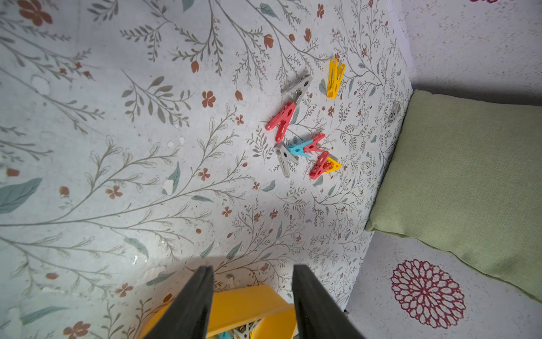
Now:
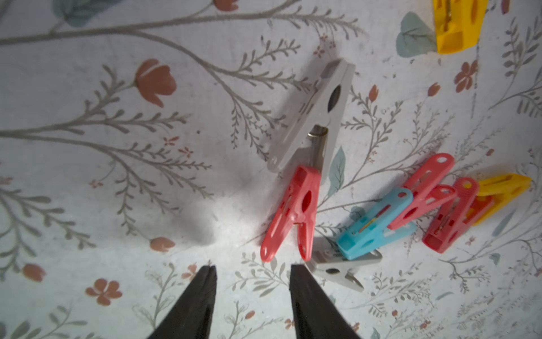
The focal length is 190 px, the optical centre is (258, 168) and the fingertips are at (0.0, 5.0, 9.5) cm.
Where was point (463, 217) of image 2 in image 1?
[322, 165]
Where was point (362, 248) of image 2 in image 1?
[295, 151]
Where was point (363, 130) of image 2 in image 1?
[305, 106]
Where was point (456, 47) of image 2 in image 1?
[331, 96]
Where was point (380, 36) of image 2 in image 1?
[316, 79]
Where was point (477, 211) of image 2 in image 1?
[326, 166]
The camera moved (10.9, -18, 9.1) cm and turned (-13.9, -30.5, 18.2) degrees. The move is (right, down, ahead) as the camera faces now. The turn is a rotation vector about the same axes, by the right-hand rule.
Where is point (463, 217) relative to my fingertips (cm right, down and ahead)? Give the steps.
Same point in image 1: (322, 165)
Lens distortion: small
Corrected for the turn = (322, 165) rotated by (13.9, 30.5, -18.2) degrees = (469, 52)
Parallax in y = 52 - 217 = -165 px
Pixels from centre = 52 - 168 = -116 px
Depth = (focal length · move down - pixels from centre · move ahead) / parallax = (190 · (-18) - (-116) · 9.1) / (-165) = (-3420 - (-1055.6)) / (-165) = -2364.4 / (-165) = 14.3 cm
Right of the camera ≈ 15.6 cm
Down from the camera ≈ 3.5 cm
From the fingertips = (right, down, depth) - fingertips = (15.6, 3.5, 14.3) - (0.0, 5.0, 9.5) = (15.6, -1.5, 4.8) cm
Between the fingers? no
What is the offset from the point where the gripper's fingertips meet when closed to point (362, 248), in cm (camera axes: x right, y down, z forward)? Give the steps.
Same point in image 1: (295, 151)
Lens distortion: small
Corrected for the turn = (295, 151) rotated by (13.9, 30.5, -18.2) degrees = (412, 53)
Parallax in y = 53 - 248 = -195 px
Pixels from centre = 53 - 168 = -115 px
Depth = (focal length · move down - pixels from centre · move ahead) / parallax = (190 · (-18) - (-115) · 9.1) / (-195) = (-3420 - (-1046.5)) / (-195) = -2373.5 / (-195) = 12.2 cm
Right of the camera ≈ 6.8 cm
Down from the camera ≈ 4.9 cm
From the fingertips = (right, down, depth) - fingertips = (6.8, 4.9, 12.2) - (0.0, 5.0, 9.5) = (6.8, -0.1, 2.7) cm
Between the fingers? no
